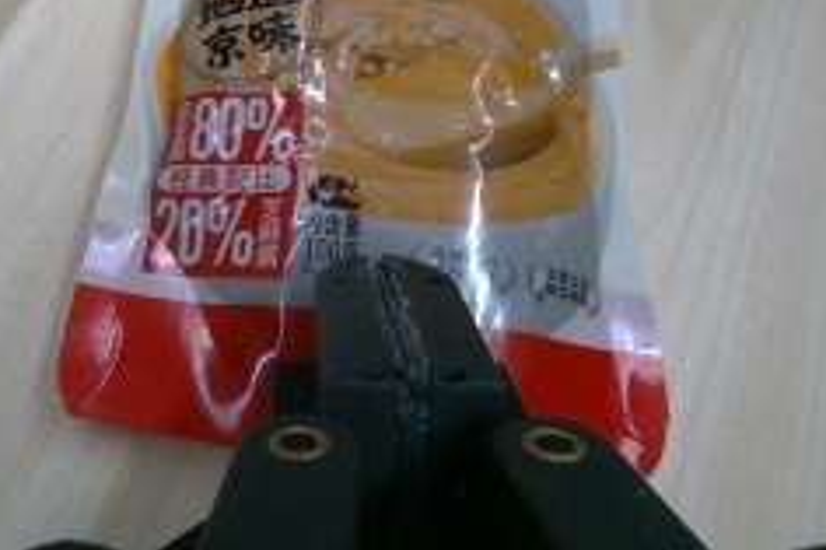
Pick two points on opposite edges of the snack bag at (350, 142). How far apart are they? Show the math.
Real span ~ 8.7 cm
Edge pixels: (124, 128), (617, 160)
Span in the image = sqrt((617 - 124)**2 + (160 - 128)**2) = 494 px
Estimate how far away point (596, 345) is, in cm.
11.9
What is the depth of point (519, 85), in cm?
12.5
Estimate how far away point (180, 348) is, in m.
0.111
